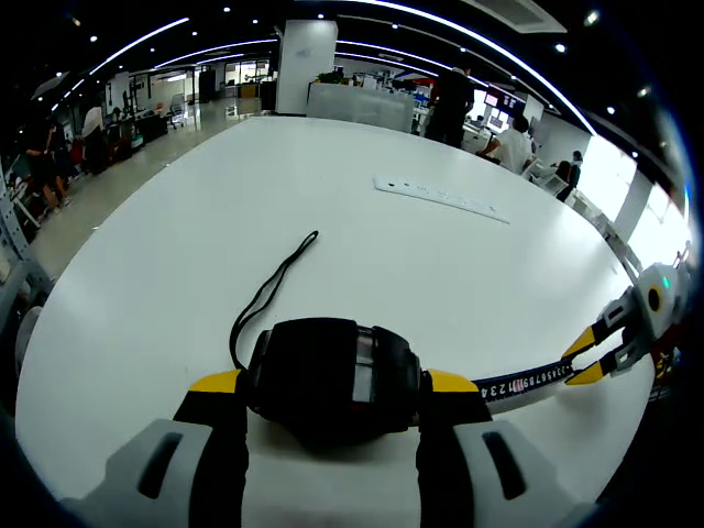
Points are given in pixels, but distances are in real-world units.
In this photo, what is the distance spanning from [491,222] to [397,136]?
1.723 feet

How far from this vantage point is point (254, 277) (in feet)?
0.684

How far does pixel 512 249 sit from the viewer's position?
12.79 inches

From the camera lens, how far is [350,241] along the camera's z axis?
0.264m

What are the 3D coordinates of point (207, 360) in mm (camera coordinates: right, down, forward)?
(-104, 69, 146)

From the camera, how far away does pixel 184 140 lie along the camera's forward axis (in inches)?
101.81

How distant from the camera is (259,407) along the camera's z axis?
0.283 feet

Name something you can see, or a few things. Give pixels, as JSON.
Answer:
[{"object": "black tape measure case", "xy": [331, 377]}]

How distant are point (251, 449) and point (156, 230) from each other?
0.280 meters

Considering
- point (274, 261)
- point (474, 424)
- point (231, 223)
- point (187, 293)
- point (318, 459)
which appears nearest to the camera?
point (474, 424)

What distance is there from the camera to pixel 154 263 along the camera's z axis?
0.646 ft

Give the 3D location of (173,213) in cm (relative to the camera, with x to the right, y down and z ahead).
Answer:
(-24.1, -8.0, 25.8)

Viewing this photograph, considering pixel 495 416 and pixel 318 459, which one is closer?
pixel 318 459

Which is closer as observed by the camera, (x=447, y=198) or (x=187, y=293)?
(x=187, y=293)

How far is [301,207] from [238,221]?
86 mm

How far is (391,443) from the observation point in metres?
0.126

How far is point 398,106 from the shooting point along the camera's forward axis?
2.488 feet

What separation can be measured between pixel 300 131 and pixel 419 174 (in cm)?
37.7
